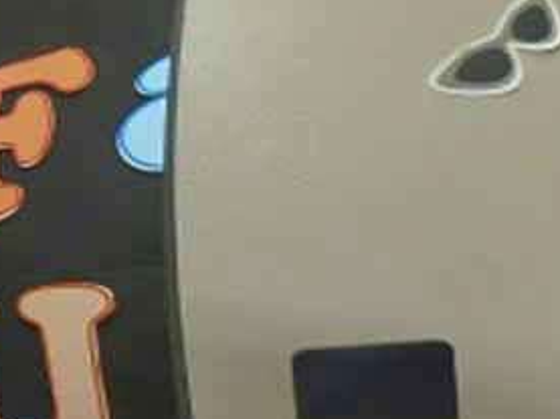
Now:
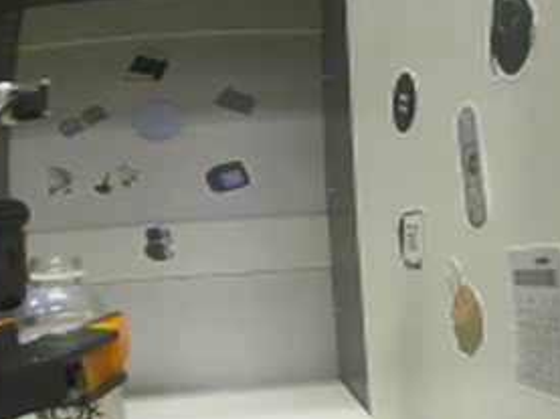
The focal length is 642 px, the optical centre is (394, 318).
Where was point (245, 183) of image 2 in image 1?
hidden
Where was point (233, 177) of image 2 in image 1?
hidden
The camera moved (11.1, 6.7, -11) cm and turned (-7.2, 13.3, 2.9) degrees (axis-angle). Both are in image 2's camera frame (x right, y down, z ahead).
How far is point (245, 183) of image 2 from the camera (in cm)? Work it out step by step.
Match in image 1: hidden, so can't triangulate
Estimated depth ≈ 80.7 cm
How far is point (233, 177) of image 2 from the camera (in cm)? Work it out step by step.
Match in image 1: hidden, so can't triangulate
Estimated depth ≈ 79.8 cm
